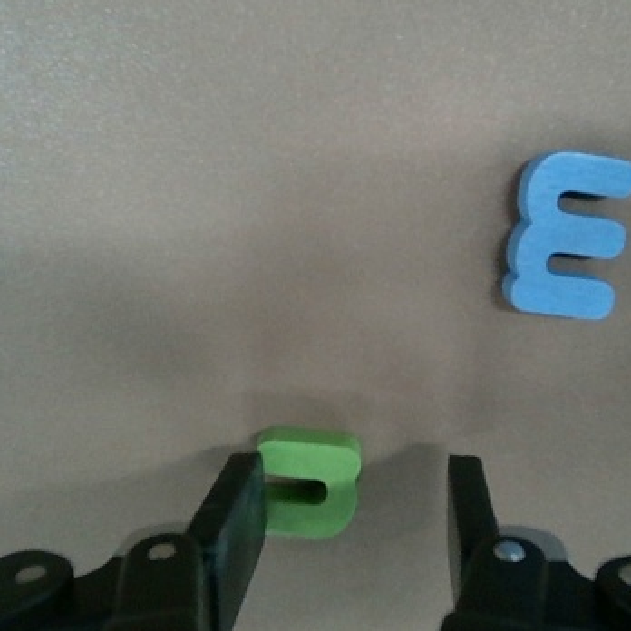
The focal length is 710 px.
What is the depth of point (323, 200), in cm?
15.5
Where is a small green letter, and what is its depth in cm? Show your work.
Location: (309, 465)
Edge pixels: (309, 428), (309, 537)
Span in the image = 537 - 428 = 109 px
Actual span ≈ 2.4 cm
Depth = focal length × actual span / span in the image = 710 × 2.4 / 109 = 15.6 cm
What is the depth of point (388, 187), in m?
0.156
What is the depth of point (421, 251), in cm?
15.9
